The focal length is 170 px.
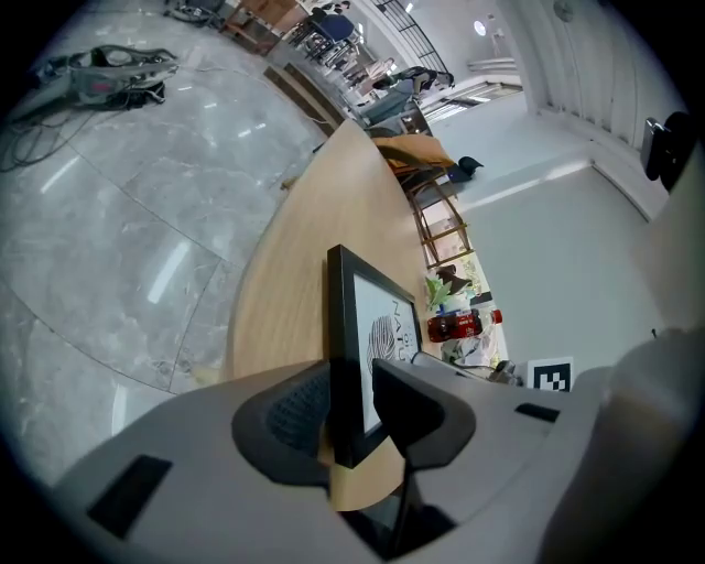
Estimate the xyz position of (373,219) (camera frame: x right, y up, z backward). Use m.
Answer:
(0.039, 0.100, -0.276)

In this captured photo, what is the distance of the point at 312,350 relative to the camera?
0.109 metres

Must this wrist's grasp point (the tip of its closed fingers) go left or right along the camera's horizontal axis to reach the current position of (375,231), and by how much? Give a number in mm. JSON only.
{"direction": "right", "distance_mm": 30}

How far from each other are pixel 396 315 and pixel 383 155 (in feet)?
2.928

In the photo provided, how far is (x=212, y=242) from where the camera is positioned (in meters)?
0.443

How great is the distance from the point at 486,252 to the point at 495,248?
8.6 centimetres

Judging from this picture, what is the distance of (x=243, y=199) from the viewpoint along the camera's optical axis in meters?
0.568

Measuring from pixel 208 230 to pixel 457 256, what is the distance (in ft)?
4.266

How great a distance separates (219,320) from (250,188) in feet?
1.778

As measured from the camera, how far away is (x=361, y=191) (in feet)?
0.891

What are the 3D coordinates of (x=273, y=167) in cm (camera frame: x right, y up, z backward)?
(-40.6, 57.8, -73.9)

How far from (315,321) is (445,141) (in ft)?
9.858

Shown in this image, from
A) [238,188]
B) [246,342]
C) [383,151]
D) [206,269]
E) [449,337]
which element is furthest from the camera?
[383,151]

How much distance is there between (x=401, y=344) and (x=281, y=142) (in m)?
1.243

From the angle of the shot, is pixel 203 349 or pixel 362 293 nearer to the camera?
pixel 362 293

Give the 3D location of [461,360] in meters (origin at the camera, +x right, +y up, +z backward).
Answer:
(0.620, -0.468, -0.792)

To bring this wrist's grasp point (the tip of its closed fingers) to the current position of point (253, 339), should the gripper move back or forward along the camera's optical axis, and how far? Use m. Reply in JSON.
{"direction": "back", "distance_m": 0.030}

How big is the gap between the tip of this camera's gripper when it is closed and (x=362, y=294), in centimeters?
4.6

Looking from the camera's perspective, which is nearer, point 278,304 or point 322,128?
point 278,304

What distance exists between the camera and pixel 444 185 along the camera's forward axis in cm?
123.4

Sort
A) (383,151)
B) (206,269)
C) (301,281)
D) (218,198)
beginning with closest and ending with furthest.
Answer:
(301,281), (206,269), (218,198), (383,151)

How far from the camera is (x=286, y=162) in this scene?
829mm

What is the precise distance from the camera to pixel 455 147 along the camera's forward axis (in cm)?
165.6

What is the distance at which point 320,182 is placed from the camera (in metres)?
0.174

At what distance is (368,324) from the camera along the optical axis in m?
0.128

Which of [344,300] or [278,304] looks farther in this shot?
[344,300]

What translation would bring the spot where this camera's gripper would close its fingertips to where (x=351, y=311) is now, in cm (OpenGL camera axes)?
(-0.7, 2.9, -1.4)
